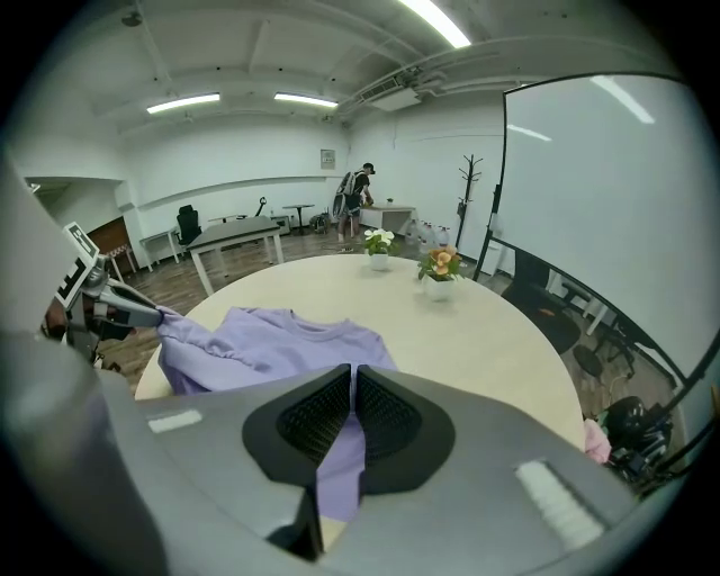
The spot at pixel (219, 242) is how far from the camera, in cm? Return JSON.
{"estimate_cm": 112.6}
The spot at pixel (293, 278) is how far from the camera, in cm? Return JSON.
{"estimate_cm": 56.6}
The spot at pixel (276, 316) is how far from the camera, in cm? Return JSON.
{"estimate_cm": 37.0}
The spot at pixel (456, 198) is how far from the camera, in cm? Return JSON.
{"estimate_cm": 245.1}
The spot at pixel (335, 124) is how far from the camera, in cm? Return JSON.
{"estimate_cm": 371.9}
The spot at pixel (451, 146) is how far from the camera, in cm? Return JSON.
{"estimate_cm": 219.6}
